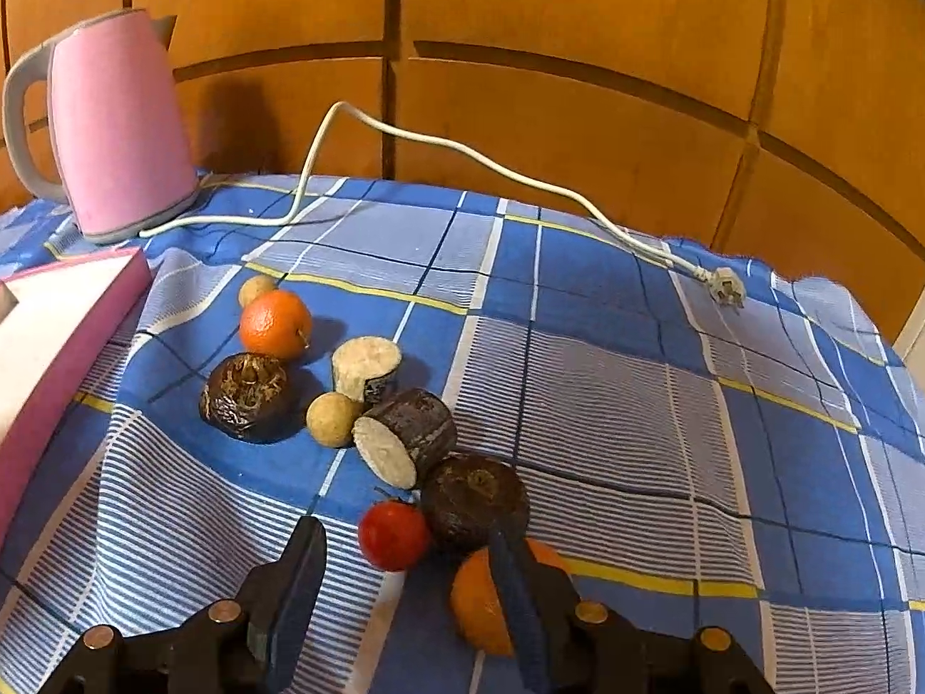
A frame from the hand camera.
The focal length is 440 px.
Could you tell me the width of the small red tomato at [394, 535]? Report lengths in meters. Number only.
0.025

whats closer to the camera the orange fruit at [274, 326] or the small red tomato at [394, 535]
small red tomato

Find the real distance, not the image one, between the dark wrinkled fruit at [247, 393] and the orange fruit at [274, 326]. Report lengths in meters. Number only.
0.044

